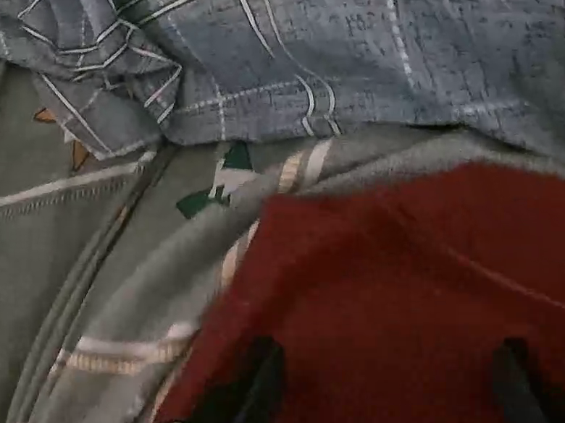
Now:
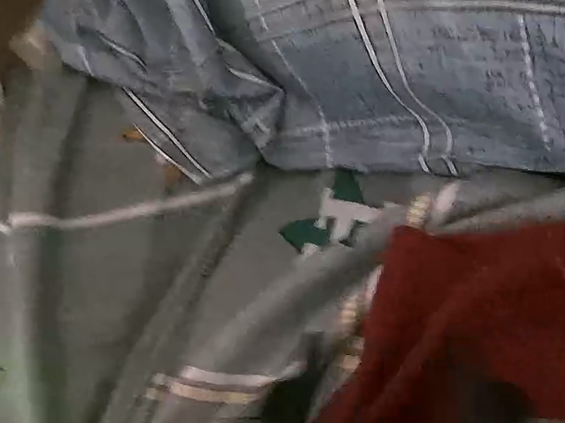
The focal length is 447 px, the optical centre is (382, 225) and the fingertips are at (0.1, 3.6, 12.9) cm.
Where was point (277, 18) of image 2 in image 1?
out of view
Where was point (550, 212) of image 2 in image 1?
[425, 162]
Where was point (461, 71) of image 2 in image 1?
[325, 20]
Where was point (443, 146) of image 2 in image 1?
[326, 107]
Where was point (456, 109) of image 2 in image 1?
[330, 64]
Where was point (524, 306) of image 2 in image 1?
[396, 261]
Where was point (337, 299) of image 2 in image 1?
[215, 259]
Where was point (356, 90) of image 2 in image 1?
[243, 57]
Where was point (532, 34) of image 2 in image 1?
out of view
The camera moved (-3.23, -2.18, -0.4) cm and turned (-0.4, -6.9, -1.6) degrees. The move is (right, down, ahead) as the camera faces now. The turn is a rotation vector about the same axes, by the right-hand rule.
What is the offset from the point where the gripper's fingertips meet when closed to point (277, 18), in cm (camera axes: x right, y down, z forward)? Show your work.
Same point in image 1: out of view, so can't triangulate
Depth ≈ 22.2 cm
Right of the camera ≈ -5.8 cm
Down from the camera ≈ -11.4 cm
Offset = (right, down, depth) − fingertips = (-5.8, -11.4, 22.2) − (0.1, 3.6, 12.9) = (-5.9, -15.0, 9.3) cm
Is that point where the fingertips would close? no
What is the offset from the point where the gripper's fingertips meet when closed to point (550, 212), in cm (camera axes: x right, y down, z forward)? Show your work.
Same point in image 1: (425, 162)
Lens distortion: too large to triangulate
Depth ≈ 18.7 cm
Right of the camera ≈ 7.4 cm
Down from the camera ≈ -0.6 cm
Offset = (right, down, depth) − fingertips = (7.4, -0.6, 18.7) − (0.1, 3.6, 12.9) = (7.3, -4.2, 5.8) cm
Is that point where the fingertips would close? no
